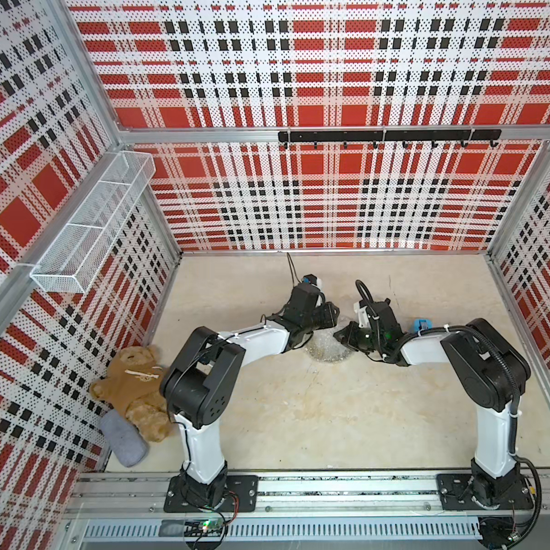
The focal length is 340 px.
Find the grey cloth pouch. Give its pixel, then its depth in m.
(126, 440), 0.803 m
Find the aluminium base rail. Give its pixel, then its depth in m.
(124, 509), 0.733 m
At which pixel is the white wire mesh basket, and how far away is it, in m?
(70, 265), 0.694 m
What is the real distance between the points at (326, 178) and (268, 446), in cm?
77.6
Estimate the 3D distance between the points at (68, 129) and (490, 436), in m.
1.085
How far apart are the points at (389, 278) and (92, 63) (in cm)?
99.2
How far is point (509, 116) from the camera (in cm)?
89.7
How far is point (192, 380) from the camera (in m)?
0.512
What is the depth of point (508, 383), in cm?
52.8
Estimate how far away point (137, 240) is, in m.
1.041
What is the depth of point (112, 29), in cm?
74.5
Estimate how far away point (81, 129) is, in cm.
80.0
